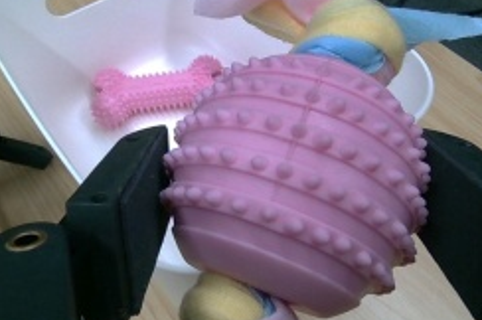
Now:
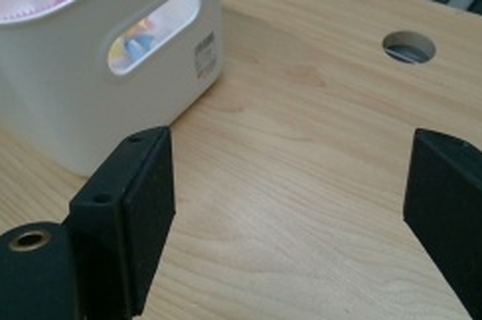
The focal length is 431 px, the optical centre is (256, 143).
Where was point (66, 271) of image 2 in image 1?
on the gripper
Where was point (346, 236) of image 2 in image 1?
out of view
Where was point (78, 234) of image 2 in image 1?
on the gripper
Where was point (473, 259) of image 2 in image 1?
on the gripper
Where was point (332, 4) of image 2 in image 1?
out of view
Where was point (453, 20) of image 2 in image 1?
out of view
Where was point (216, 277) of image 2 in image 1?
out of view
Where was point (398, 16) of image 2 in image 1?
out of view
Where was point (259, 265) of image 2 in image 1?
out of view
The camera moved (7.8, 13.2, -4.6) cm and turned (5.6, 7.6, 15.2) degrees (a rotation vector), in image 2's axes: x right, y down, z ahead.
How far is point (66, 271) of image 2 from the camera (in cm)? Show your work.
In image 1: it moves with the camera, so can't triangulate
Depth ~ 5.8 cm
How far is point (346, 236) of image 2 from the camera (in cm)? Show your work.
In image 1: out of view, so can't triangulate
Depth ~ 28.8 cm
